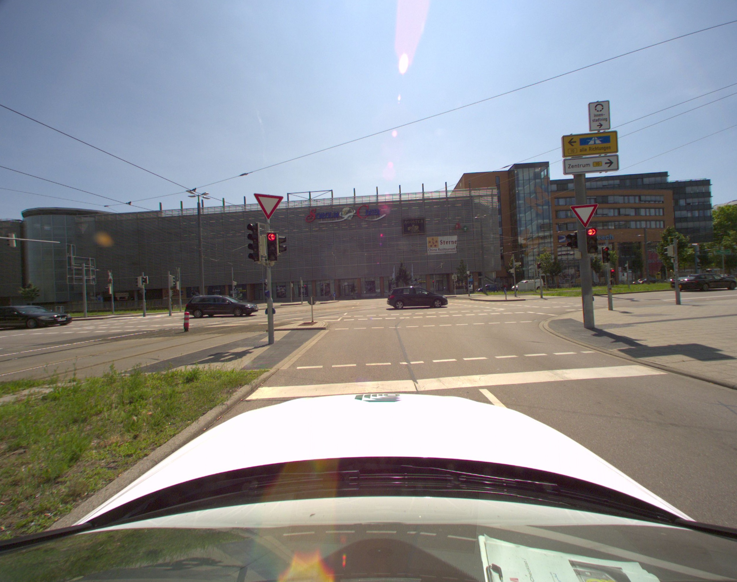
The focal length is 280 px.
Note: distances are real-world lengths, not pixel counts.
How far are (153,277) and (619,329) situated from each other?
3318 inches

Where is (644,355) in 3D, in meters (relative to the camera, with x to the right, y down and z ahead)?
(5.47, 1.31, 5.57)

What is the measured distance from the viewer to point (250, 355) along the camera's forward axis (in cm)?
654

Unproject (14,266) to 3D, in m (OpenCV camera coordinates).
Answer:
(-91.99, -5.87, 70.55)

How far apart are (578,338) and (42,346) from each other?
17.6 metres

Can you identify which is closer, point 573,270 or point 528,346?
point 528,346

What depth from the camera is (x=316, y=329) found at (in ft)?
35.1

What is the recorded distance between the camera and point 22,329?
1604 cm

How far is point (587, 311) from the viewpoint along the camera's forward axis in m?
13.7

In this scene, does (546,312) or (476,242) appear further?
(476,242)

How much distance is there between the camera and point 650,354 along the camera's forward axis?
562 cm

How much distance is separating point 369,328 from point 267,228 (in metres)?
5.12

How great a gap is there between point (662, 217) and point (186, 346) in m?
102

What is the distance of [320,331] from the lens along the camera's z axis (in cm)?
1042

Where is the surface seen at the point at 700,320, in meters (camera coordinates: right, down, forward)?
(10.39, 0.97, 8.76)

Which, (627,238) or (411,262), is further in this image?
(627,238)

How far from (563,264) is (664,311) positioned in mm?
66475

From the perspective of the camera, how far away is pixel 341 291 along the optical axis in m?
66.9

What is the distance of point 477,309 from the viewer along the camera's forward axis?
1733 cm

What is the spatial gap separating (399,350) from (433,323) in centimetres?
516

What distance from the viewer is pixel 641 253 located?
5923 centimetres

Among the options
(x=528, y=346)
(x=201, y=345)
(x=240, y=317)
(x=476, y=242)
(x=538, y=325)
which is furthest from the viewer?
(x=476, y=242)

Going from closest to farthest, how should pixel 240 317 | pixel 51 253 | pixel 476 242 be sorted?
pixel 240 317, pixel 476 242, pixel 51 253
